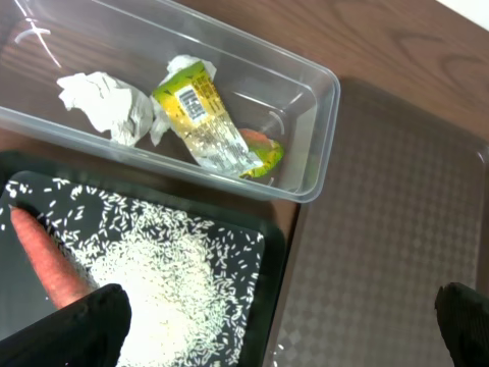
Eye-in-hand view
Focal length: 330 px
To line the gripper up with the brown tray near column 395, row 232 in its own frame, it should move 148 mm to the right and 175 mm down.
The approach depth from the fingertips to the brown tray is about 289 mm.
